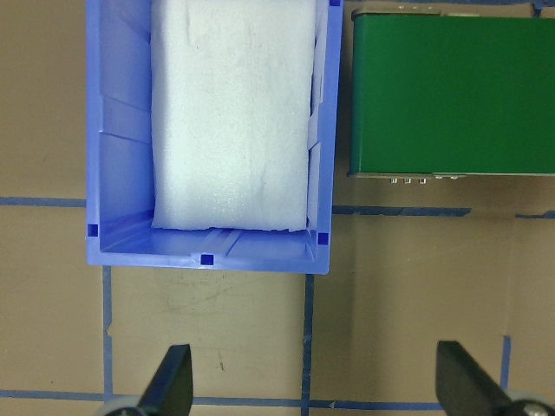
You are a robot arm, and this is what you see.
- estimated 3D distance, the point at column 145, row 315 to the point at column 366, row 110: 0.342 meters
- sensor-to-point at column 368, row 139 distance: 0.387 meters
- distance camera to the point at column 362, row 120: 0.386 meters
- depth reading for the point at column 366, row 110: 0.385 meters
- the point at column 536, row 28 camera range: 0.381 meters
